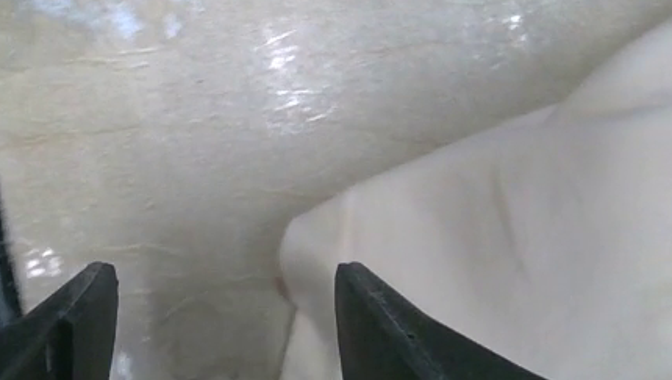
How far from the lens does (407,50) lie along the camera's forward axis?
0.191m

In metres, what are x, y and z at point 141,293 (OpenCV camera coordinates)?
(-0.052, 0.027, 0.175)

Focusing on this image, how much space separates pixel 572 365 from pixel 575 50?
0.273ft

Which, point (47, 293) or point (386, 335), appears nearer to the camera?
point (386, 335)

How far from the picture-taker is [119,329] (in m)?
0.173

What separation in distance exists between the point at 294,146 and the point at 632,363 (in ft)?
0.339

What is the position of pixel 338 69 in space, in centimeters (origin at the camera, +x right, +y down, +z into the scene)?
(0.0, -3.3, 18.8)

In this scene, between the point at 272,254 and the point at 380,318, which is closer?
the point at 380,318

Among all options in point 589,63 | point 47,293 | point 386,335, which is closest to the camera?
point 386,335

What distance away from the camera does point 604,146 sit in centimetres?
18.8

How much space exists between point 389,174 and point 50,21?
10.3 centimetres

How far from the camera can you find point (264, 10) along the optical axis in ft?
0.618

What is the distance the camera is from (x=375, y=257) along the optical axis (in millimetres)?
180

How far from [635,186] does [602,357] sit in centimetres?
4.5

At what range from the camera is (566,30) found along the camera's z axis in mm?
196

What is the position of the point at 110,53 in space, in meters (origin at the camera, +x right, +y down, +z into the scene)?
(-0.063, -0.038, 0.182)

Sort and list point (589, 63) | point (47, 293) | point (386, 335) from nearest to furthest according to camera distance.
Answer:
point (386, 335), point (47, 293), point (589, 63)

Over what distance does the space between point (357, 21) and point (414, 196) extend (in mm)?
51

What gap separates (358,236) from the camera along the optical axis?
18.0cm

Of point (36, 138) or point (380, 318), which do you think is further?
point (36, 138)

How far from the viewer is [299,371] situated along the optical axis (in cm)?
17.6

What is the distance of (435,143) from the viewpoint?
18.8 centimetres

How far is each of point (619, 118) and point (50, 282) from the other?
155mm
